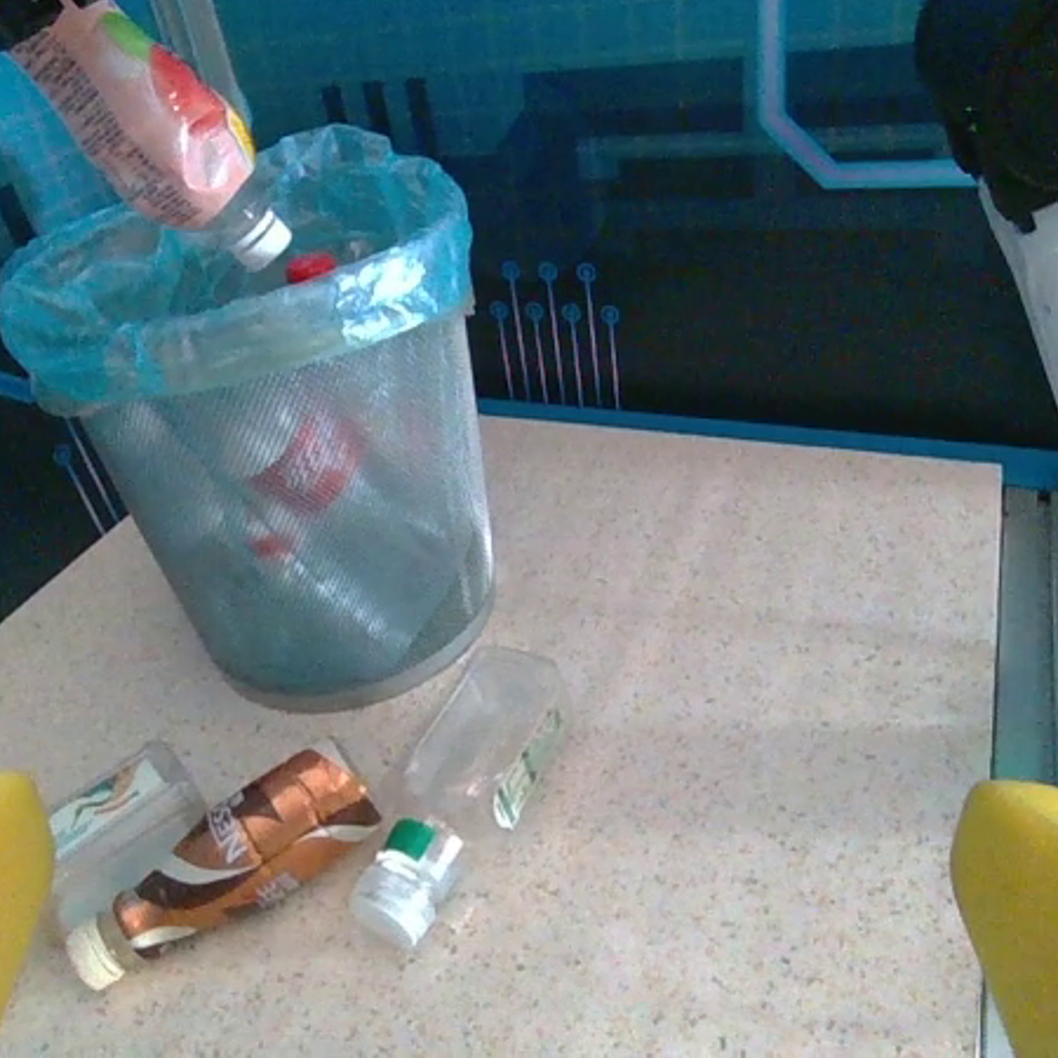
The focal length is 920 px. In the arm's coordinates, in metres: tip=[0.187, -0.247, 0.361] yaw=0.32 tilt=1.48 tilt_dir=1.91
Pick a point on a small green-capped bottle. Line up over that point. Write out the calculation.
Small green-capped bottle: pixel (400, 875)
Spot straight below the gripper: below the picture
Gap right in the picture ≈ -0.093 m
Gap up in the picture ≈ 0.212 m
Picture right, in the arm's axes = (cos(yaw), sin(yaw)) = (cos(0.32), sin(0.32)) = (0.949, 0.315)
Picture up, in the arm's axes = (-sin(yaw), cos(yaw)) = (-0.315, 0.949)
Move = gap right · picture right + gap up · picture up = -0.093 · (0.949, 0.315) + 0.212 · (-0.315, 0.949) = (-0.155, 0.172) m
Target = tip + move = (0.187, -0.247) + (-0.155, 0.172) = (0.032, -0.075) m
Length of the move = √((-0.155)² + 0.172²) = 0.232 m
Lined up already (within 0.02 m)? 0.232 ≥ 0.02, so no
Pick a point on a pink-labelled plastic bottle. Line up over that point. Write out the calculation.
Pink-labelled plastic bottle: pixel (144, 114)
Spot straight below the gripper: below the picture
Gap right in the picture ≈ -0.147 m
Gap up in the picture ≈ 0.347 m
Picture right, in the arm's axes = (cos(yaw), sin(yaw)) = (cos(0.32), sin(0.32)) = (0.949, 0.315)
Picture up, in the arm's axes = (-sin(yaw), cos(yaw)) = (-0.315, 0.949)
Move = gap right · picture right + gap up · picture up = -0.147 · (0.949, 0.315) + 0.347 · (-0.315, 0.949) = (-0.249, 0.283) m
Target = tip + move = (0.187, -0.247) + (-0.249, 0.283) = (-0.062, 0.036) m
Length of the move = √((-0.249)² + 0.283²) = 0.377 m
Lined up already (within 0.02 m)? 0.377 ≥ 0.02, so no
